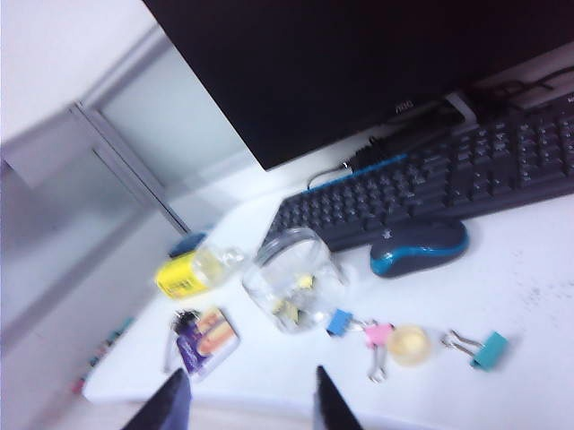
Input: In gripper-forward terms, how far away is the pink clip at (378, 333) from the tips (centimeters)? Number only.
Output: 18.4
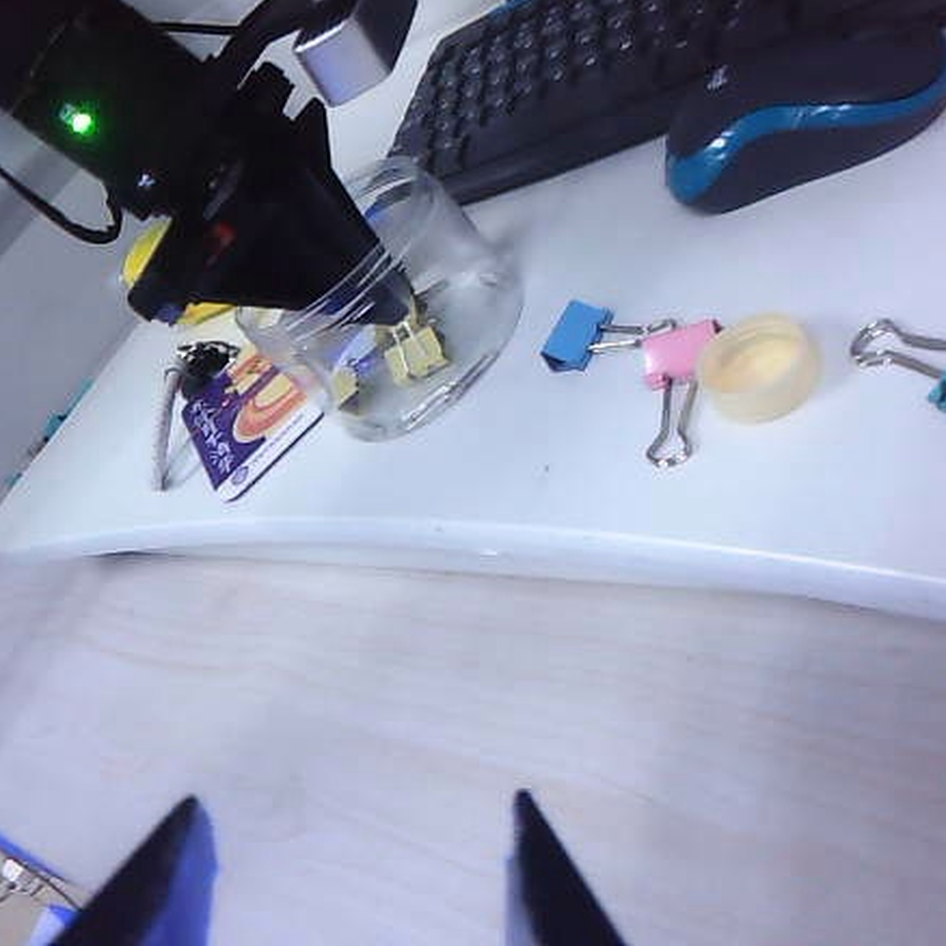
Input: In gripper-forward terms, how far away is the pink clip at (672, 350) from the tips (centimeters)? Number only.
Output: 21.4
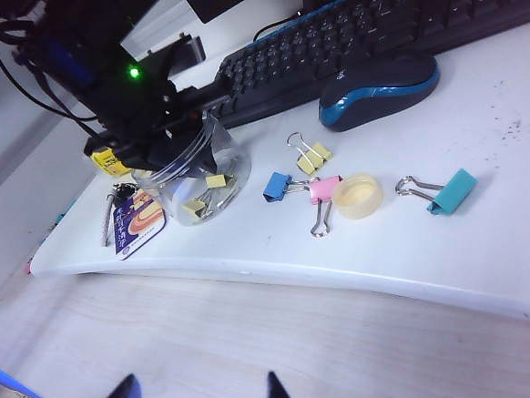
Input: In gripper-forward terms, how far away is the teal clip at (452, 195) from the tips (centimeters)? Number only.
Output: 14.5
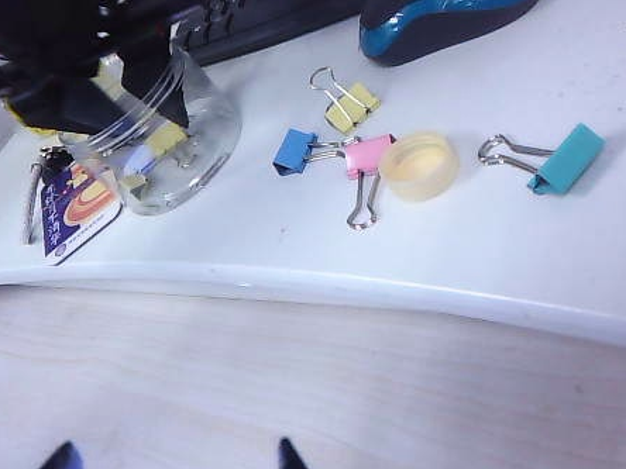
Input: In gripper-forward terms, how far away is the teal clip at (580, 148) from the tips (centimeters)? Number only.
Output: 14.9
